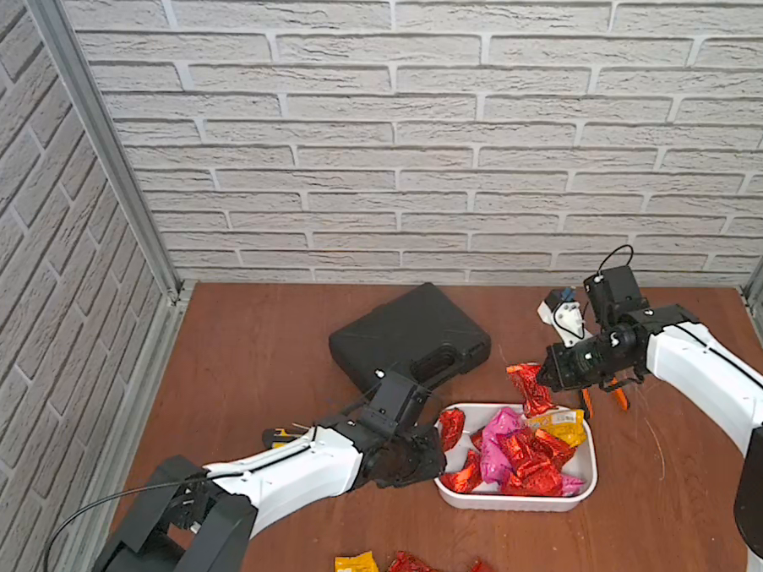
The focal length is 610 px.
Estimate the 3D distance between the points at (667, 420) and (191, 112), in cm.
93.8
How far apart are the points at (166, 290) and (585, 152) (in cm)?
85.3
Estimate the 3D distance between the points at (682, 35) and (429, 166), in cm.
43.0
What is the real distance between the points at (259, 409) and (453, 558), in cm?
41.8
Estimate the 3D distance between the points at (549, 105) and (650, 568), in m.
0.723
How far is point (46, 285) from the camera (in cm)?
86.8
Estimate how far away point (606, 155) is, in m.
1.046
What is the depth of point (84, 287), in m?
0.965
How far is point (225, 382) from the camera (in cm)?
109.1
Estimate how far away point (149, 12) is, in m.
0.864
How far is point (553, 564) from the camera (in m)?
0.890
